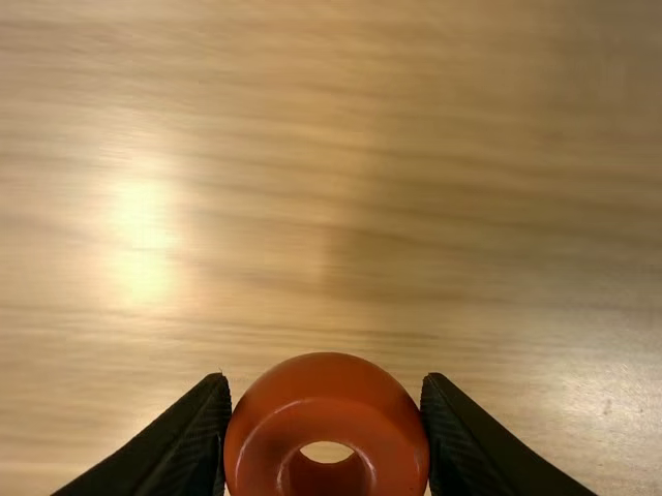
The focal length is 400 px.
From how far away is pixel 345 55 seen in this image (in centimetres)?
11.2

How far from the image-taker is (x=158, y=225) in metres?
0.130

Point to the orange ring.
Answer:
(328, 397)

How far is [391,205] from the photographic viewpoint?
0.126m

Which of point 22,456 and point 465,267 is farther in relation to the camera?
point 22,456

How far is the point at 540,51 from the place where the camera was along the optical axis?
0.360 ft

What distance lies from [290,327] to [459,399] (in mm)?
75

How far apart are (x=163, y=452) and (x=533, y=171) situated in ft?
0.393

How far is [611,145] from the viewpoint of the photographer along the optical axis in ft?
0.386

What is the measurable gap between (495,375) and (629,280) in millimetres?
55

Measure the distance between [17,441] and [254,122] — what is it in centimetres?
16.5

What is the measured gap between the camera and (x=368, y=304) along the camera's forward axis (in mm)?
138

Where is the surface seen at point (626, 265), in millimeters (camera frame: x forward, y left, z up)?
(131, -99, -5)

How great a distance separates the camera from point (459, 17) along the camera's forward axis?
108 millimetres

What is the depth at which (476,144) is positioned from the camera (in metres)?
0.119

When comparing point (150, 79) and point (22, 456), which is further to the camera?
point (22, 456)

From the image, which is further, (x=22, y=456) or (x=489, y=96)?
(x=22, y=456)

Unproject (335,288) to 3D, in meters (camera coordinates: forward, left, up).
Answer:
(0.136, -0.004, -0.013)
